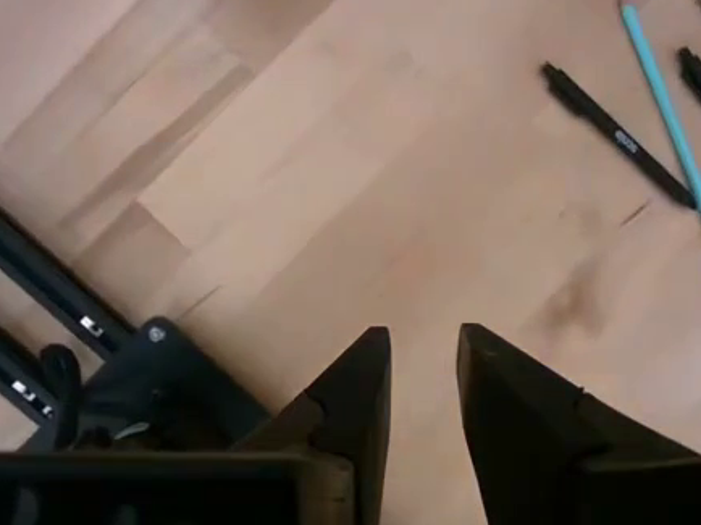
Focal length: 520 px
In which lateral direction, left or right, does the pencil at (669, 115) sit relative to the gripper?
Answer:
right
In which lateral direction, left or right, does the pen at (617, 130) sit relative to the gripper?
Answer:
right
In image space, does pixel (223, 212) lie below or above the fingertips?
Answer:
above
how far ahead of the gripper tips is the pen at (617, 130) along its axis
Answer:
250 mm
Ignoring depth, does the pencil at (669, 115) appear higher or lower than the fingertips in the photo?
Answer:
higher
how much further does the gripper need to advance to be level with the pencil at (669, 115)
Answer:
261 mm
